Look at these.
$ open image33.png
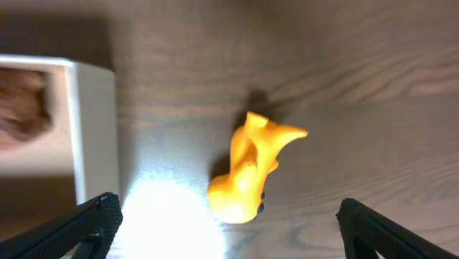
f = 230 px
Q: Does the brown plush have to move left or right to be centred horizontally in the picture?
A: Right
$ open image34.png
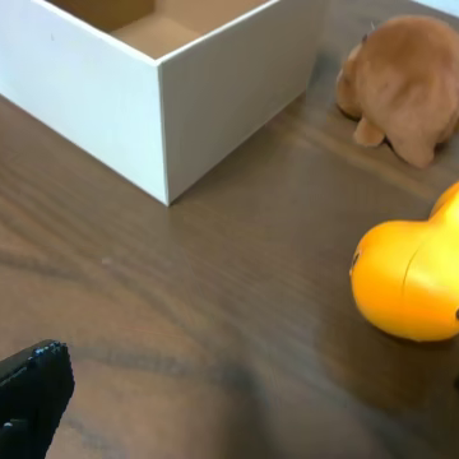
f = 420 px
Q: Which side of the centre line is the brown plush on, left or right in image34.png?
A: Right
